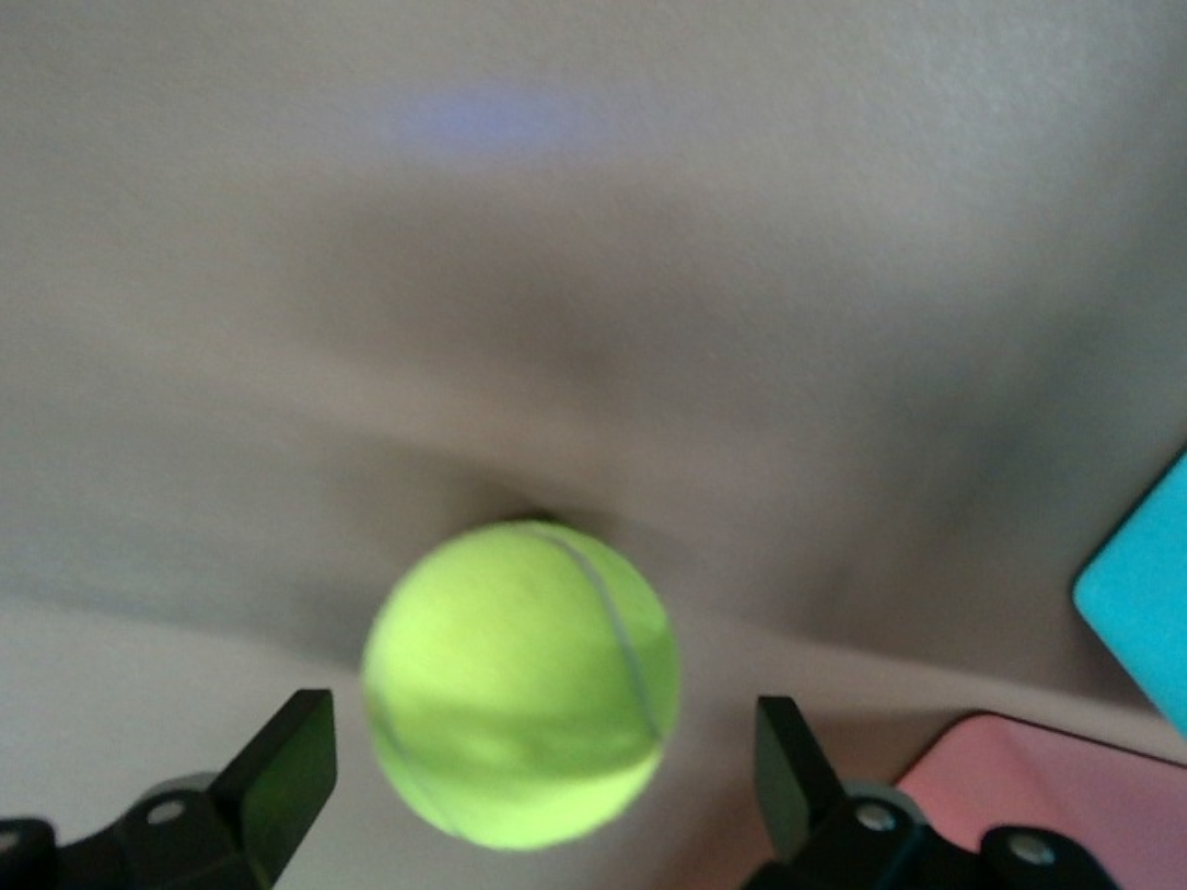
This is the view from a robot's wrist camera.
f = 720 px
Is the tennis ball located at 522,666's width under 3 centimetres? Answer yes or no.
No.
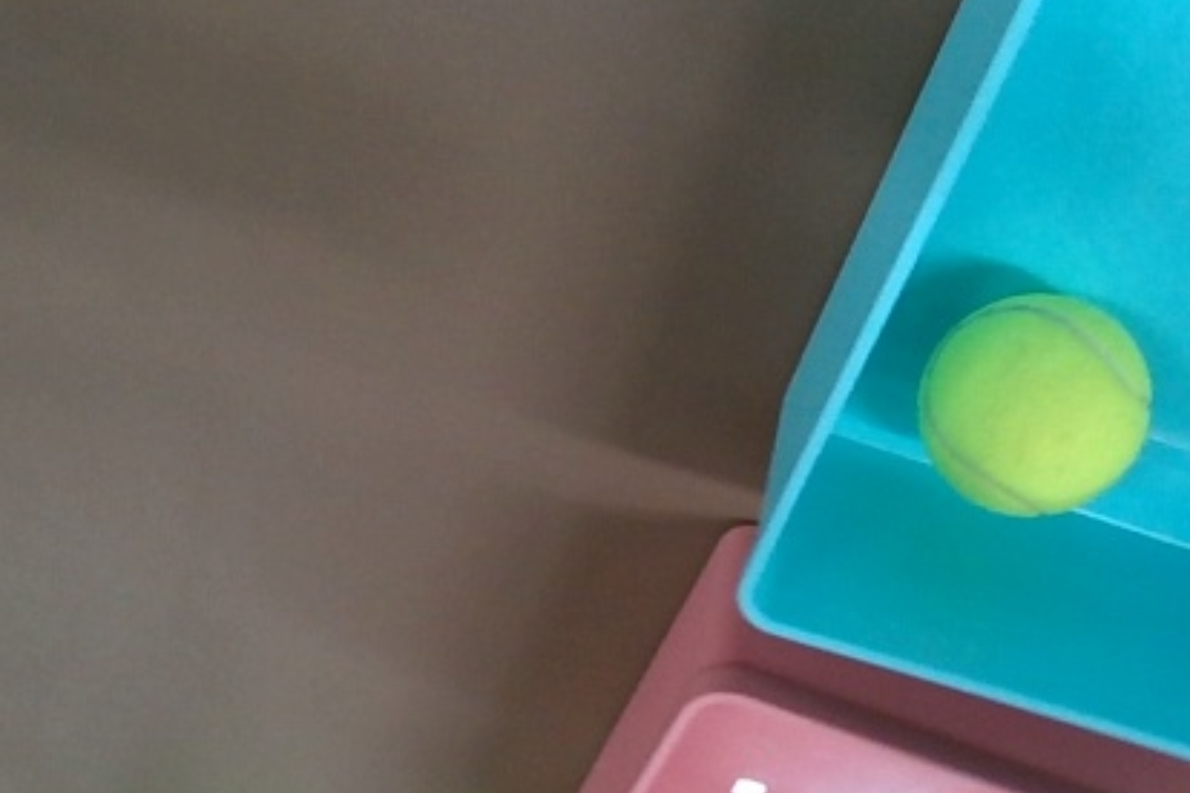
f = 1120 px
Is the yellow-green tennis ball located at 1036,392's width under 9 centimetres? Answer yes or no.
Yes.
